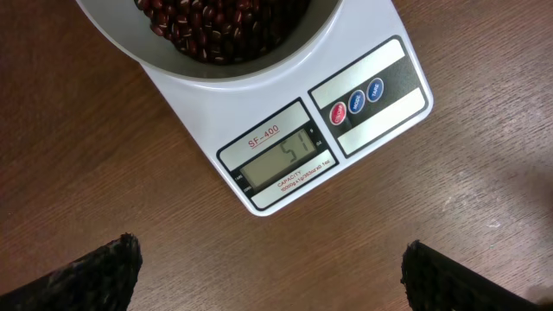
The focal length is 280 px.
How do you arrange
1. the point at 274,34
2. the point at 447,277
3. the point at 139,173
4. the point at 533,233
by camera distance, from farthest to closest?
the point at 533,233
the point at 139,173
the point at 274,34
the point at 447,277

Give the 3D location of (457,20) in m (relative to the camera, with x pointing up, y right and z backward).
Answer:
(0.097, 0.129, -0.198)

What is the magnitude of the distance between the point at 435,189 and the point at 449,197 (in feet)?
0.048

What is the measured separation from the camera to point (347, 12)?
17.3 centimetres

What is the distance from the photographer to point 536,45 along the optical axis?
0.203 meters

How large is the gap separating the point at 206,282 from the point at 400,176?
180 mm

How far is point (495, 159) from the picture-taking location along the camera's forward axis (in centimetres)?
22.0

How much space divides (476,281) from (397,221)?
0.171 meters

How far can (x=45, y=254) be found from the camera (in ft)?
0.736

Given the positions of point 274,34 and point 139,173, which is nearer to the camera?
point 274,34

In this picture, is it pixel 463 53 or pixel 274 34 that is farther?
pixel 463 53

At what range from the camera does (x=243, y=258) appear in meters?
0.230

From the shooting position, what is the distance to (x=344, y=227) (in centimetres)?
22.8

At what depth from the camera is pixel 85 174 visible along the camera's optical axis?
0.212m

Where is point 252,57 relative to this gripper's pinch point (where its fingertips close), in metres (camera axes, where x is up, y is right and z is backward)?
(0.088, -0.013, -0.059)

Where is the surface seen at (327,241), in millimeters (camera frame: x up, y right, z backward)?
(-70, 41, -230)

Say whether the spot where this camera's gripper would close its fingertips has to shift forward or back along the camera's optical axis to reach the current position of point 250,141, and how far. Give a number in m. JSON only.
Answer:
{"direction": "forward", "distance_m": 0.094}

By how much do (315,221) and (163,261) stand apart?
0.128 m

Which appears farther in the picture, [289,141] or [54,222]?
[54,222]

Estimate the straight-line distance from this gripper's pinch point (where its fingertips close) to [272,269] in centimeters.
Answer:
15.1

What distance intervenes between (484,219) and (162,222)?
262mm

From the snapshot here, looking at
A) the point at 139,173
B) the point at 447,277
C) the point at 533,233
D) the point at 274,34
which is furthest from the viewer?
the point at 533,233

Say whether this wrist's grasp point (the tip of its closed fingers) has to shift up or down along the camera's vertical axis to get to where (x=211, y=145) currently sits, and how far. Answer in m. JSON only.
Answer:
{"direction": "up", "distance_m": 0.041}

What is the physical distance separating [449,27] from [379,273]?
19.9 centimetres

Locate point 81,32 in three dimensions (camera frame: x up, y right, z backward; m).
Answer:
(0.086, -0.136, -0.193)

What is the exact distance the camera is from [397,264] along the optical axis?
236mm

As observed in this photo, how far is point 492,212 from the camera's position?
229 mm
